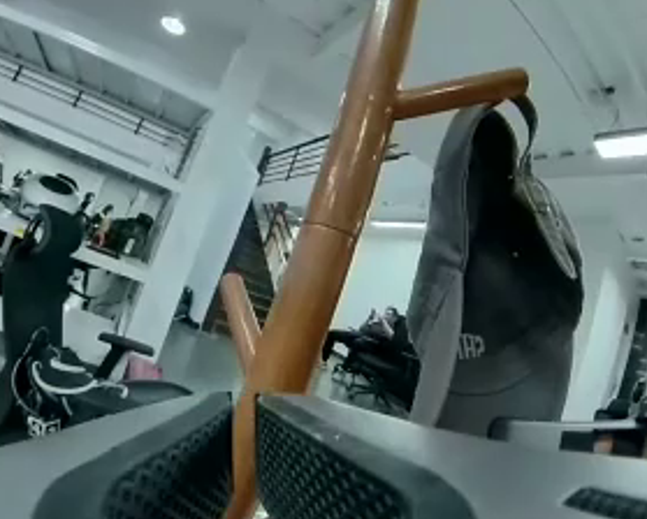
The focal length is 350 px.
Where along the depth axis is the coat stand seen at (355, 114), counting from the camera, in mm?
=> About 186 millimetres
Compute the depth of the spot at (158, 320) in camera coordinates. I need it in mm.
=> About 1830 millimetres
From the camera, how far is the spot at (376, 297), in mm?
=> About 5336 millimetres
